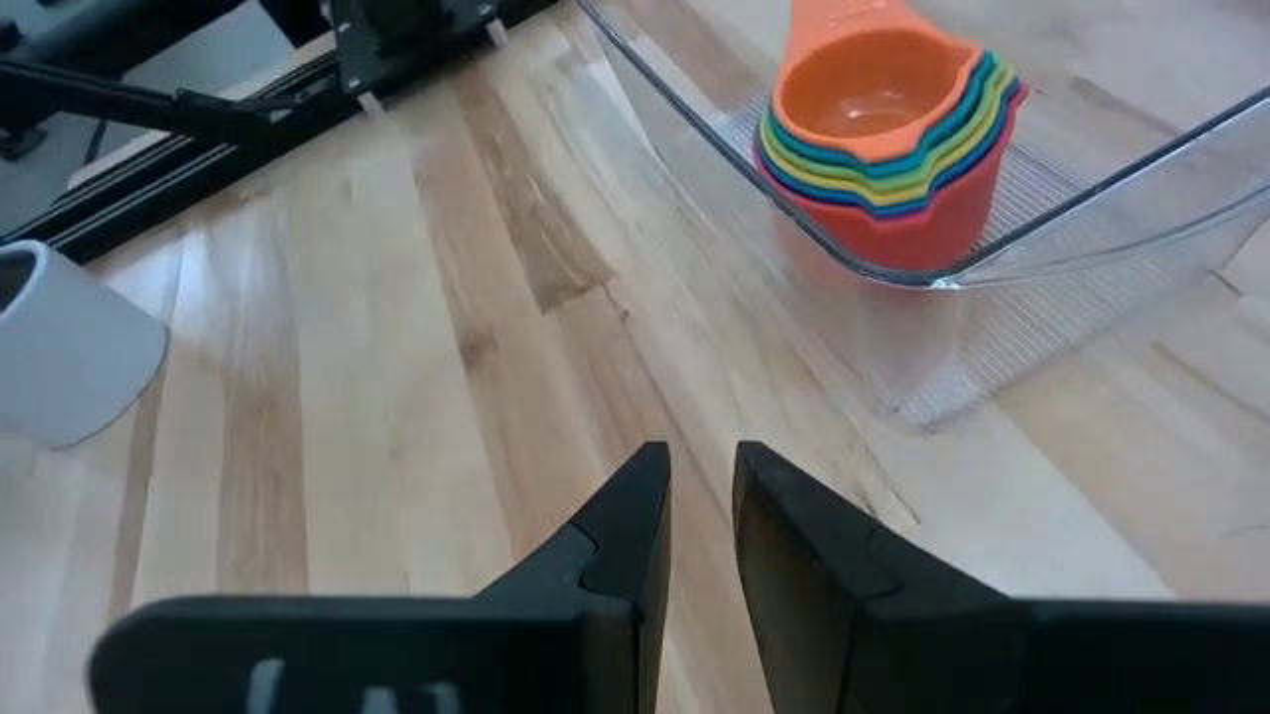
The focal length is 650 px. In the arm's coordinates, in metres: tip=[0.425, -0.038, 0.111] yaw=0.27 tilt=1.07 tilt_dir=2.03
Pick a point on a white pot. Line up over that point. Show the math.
White pot: pixel (82, 340)
Going straight down, the gripper lands at: (798, 648)
Gap right in the image ≈ -0.352 m
Gap up in the image ≈ 0.170 m
Image right, in the arm's axes = (cos(yaw), sin(yaw)) = (cos(0.27), sin(0.27)) = (0.964, 0.267)
Image up, in the arm's axes = (-sin(yaw), cos(yaw)) = (-0.267, 0.964)
Move = gap right × image right + gap up × image up = -0.352 × (0.964, 0.267) + 0.170 × (-0.267, 0.964) = (-0.385, 0.070) m
Target = tip + move = (0.425, -0.038) + (-0.385, 0.070) = (0.040, 0.032) m
Length of the move = √((-0.385)² + 0.070²) = 0.391 m
Lined up to begin with (within 0.02 m)? 0.391 ≥ 0.02, so no
